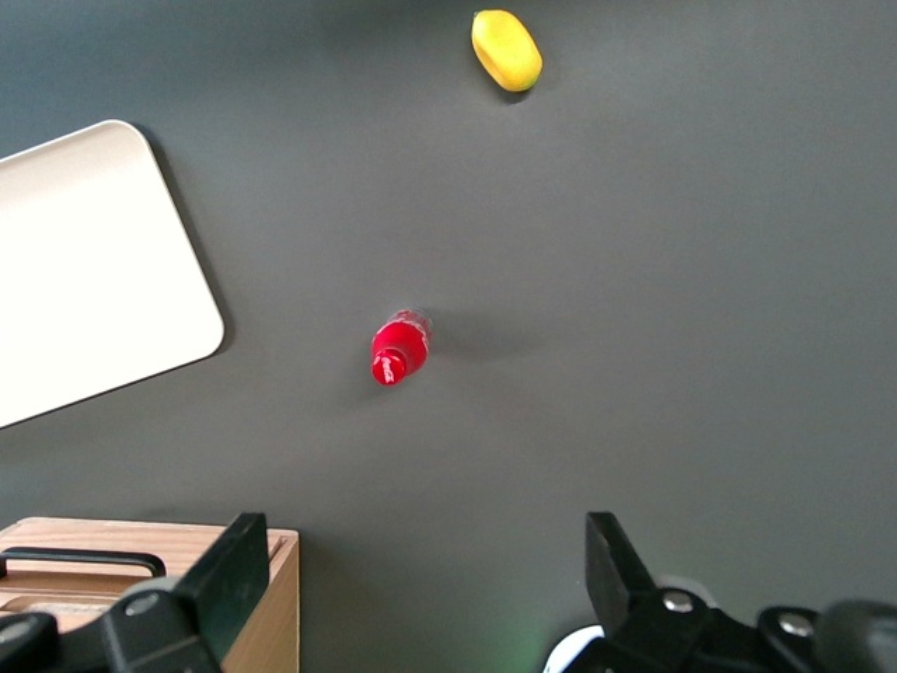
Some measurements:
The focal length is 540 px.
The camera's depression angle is 81°.
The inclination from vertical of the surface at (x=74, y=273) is 89°.
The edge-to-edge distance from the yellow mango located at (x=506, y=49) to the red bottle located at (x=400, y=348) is 24 cm.
